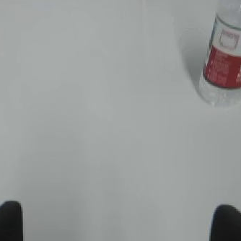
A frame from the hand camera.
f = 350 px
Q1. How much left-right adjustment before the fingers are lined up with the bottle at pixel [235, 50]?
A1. 13.7 centimetres to the right

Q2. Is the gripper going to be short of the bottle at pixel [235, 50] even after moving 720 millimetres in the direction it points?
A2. No

